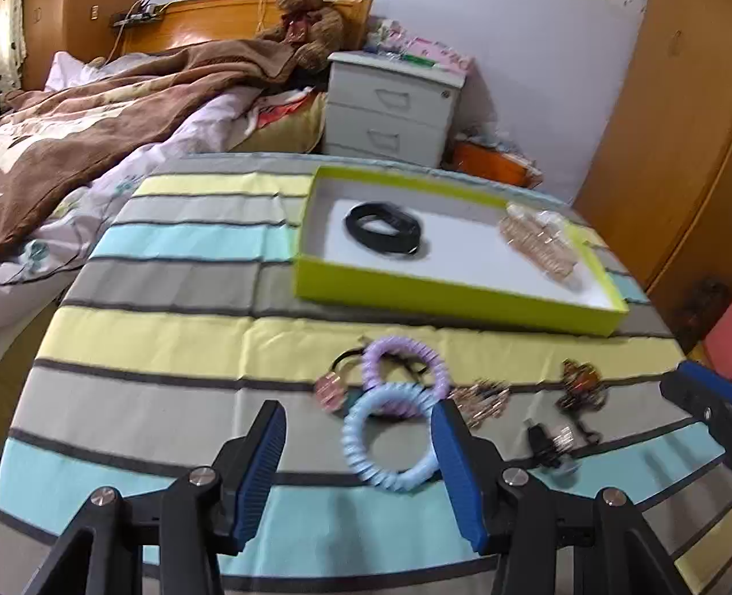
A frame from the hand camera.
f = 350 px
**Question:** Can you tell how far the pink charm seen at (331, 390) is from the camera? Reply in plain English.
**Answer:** That's 179 millimeters.

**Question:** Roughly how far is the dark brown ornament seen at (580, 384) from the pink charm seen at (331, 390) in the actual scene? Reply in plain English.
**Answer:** I'd say 171 millimeters.

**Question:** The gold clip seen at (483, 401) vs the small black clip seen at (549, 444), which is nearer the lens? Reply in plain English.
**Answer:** It looks like the small black clip is nearer.

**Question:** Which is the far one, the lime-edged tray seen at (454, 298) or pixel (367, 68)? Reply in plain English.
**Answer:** Pixel (367, 68) is the farther one.

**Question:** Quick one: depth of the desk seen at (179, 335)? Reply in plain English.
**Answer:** Depth: 192 millimeters.

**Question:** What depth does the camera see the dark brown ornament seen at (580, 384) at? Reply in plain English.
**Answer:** I'd say 208 millimeters.

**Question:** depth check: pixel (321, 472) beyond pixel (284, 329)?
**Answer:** nope

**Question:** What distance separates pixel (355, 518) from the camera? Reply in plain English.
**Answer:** It's 139 millimeters away.

